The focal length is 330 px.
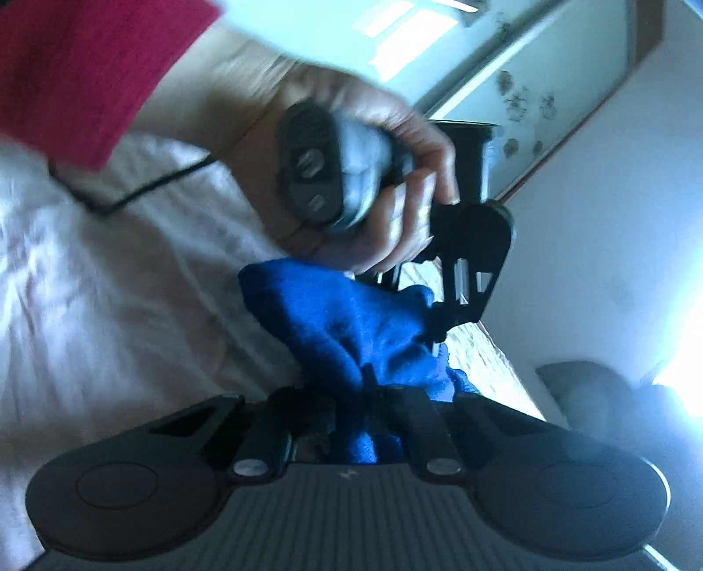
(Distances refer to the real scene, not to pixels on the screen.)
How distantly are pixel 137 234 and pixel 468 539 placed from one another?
0.17m

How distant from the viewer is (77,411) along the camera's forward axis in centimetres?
7.0

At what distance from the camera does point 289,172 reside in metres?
0.12

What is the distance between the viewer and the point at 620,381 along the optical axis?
3.436ft

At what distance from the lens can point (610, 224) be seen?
1.17m

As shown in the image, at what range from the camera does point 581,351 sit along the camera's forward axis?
118.6cm

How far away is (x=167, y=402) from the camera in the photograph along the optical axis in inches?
3.93

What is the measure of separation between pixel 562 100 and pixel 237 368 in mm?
1621

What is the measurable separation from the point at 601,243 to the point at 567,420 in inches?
32.88

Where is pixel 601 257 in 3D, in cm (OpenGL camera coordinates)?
(118.1, 16.7, -118.7)

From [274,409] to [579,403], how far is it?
1568 mm

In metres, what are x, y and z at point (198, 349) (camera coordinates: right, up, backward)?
(-0.063, -0.024, -0.128)

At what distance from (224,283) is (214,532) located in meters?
0.14

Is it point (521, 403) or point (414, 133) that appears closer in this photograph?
point (414, 133)

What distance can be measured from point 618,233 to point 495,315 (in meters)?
0.77

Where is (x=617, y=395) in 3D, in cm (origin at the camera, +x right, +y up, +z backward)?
(120.1, -45.7, -104.1)

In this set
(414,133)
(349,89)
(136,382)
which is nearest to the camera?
(136,382)

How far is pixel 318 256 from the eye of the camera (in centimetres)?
14.7

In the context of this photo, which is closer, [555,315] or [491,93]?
[491,93]

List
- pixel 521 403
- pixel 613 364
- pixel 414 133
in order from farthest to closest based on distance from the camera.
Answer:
pixel 613 364
pixel 521 403
pixel 414 133

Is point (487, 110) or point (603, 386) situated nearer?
point (487, 110)

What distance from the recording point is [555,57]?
0.81 meters

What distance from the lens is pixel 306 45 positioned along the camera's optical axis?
56.9cm
